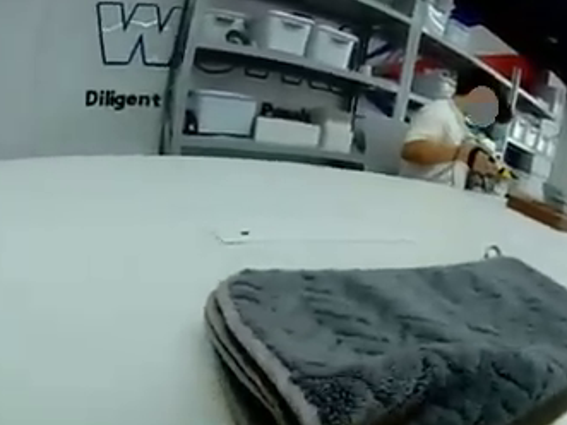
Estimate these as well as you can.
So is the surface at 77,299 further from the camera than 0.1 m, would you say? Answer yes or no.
Yes.
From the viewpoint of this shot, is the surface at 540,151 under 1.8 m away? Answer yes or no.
No.
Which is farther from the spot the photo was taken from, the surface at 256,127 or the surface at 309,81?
The surface at 309,81.
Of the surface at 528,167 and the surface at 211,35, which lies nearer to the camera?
The surface at 211,35.
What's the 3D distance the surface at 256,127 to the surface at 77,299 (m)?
2.19 m.
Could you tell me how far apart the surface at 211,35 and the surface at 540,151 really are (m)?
4.11 m.
